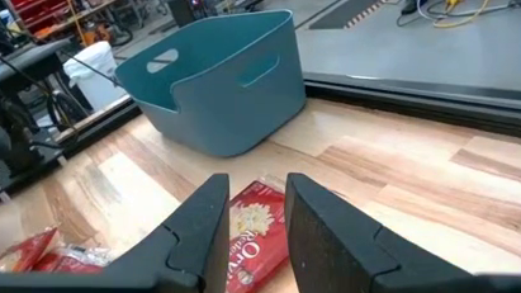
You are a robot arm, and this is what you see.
Operator: Judging by the image, which way, down or up, should the basket near [212, 81] go to reach the red popcorn bag near [257, 250]?
Robot: down
Operator: jaws left of the basket near [212, 81]?
Robot: no
Operator: Would moving the gripper to the right take it away from the red popcorn bag near [257, 250]?
Robot: no
